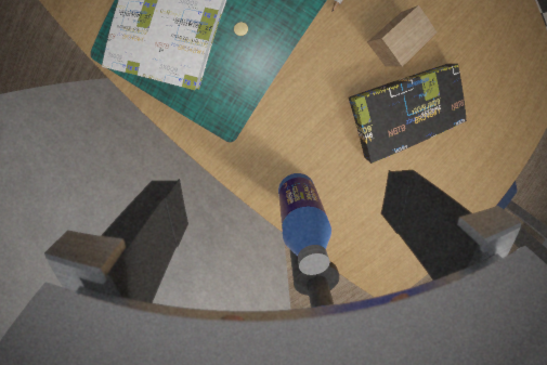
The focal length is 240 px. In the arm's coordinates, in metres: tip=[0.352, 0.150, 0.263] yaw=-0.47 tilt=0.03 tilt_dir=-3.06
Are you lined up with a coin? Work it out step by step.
Coin: at (241, 28)
Spot straight below the gripper: (273, 113)
Gap right in the image ≈ -0.040 m
Gap up in the image ≈ 0.118 m
Image right, in the arm's axes = (cos(yaw), sin(yaw)) = (cos(-0.47), sin(-0.47)) = (0.892, -0.453)
Image up, in the arm's axes = (-sin(yaw), cos(yaw)) = (0.453, 0.892)
Move = gap right * image right + gap up * image up = -0.040 * (0.892, -0.453) + 0.118 * (0.453, 0.892) = (0.018, 0.123) m
Target = tip + move = (0.352, 0.150) + (0.018, 0.123) = (0.370, 0.273) m
Length of the move = sqrt(0.018^2 + 0.123^2) = 0.124 m
Lined up (within 0.02 m)? 0.124 >= 0.02, so no
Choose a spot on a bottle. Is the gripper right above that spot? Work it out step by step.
Bottle: at (304, 223)
Spot straight below the gripper: (273, 113)
Gap right in the image ≈ 0.027 m
Gap up in the image ≈ -0.095 m
Image right, in the arm's axes = (cos(yaw), sin(yaw)) = (cos(-0.47), sin(-0.47)) = (0.892, -0.453)
Image up, in the arm's axes = (-sin(yaw), cos(yaw)) = (0.453, 0.892)
Move = gap right * image right + gap up * image up = 0.027 * (0.892, -0.453) + (-0.095) * (0.453, 0.892) = (-0.019, -0.097) m
Target = tip + move = (0.352, 0.150) + (-0.019, -0.097) = (0.333, 0.053) m
Length of the move = sqrt((-0.019)^2 + (-0.097)^2) = 0.099 m
Lined up (within 0.02 m)? 0.099 >= 0.02, so no
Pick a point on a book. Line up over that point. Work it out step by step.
Book: at (173, 3)
Spot straight below the gripper: (273, 113)
Gap right in the image ≈ -0.126 m
Gap up in the image ≈ 0.159 m
Image right, in the arm's axes = (cos(yaw), sin(yaw)) = (cos(-0.47), sin(-0.47)) = (0.892, -0.453)
Image up, in the arm's axes = (-sin(yaw), cos(yaw)) = (0.453, 0.892)
Move = gap right * image right + gap up * image up = -0.126 * (0.892, -0.453) + 0.159 * (0.453, 0.892) = (-0.040, 0.199) m
Target = tip + move = (0.352, 0.150) + (-0.040, 0.199) = (0.312, 0.349) m
Length of the move = sqrt((-0.040)^2 + 0.199^2) = 0.203 m
Lined up before moving (within 0.02 m)? 0.203 >= 0.02, so no
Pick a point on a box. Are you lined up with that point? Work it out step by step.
Box: at (408, 111)
Spot straight below the gripper: (273, 113)
Gap right in the image ≈ 0.191 m
Gap up in the image ≈ 0.008 m
Image right, in the arm's axes = (cos(yaw), sin(yaw)) = (cos(-0.47), sin(-0.47)) = (0.892, -0.453)
Image up, in the arm's axes = (-sin(yaw), cos(yaw)) = (0.453, 0.892)
Move = gap right * image right + gap up * image up = 0.191 * (0.892, -0.453) + 0.008 * (0.453, 0.892) = (0.174, -0.079) m
Target = tip + move = (0.352, 0.150) + (0.174, -0.079) = (0.526, 0.071) m
Length of the move = sqrt(0.174^2 + (-0.079)^2) = 0.191 m
Lined up (within 0.02 m)? 0.191 >= 0.02, so no
